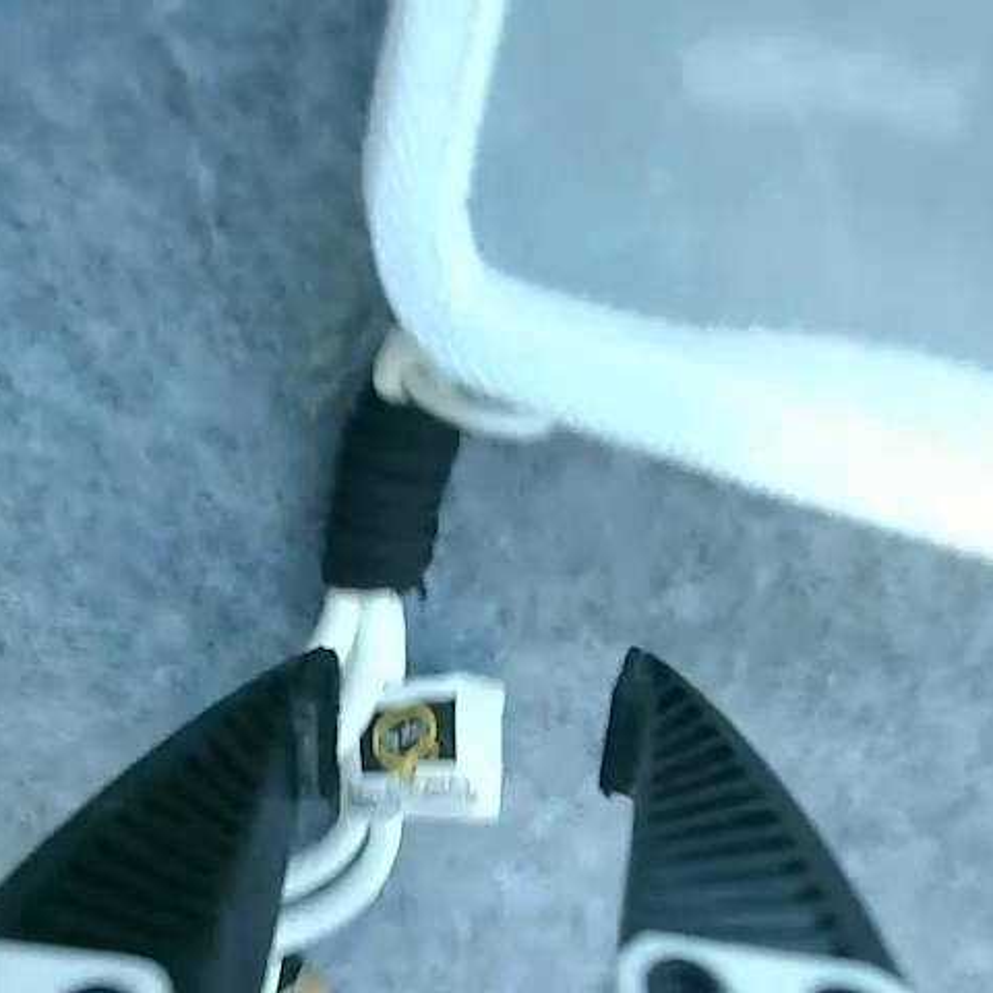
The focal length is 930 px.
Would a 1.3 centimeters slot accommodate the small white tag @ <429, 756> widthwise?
No
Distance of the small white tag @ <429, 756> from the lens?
Around 155 millimeters
